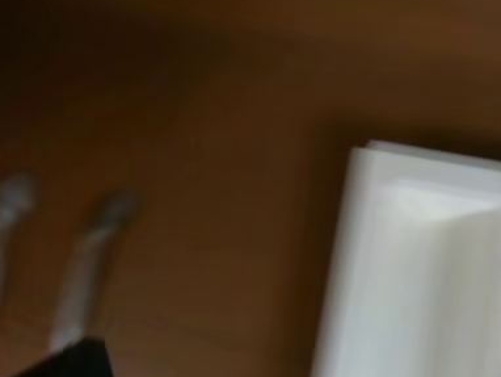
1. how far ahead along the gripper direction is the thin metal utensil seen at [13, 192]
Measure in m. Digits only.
0.22
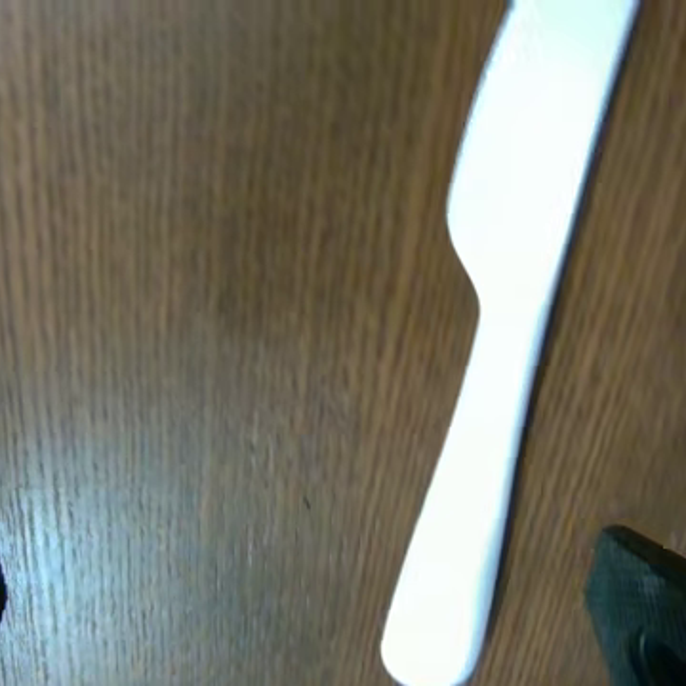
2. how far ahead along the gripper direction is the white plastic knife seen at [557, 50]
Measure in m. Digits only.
0.05
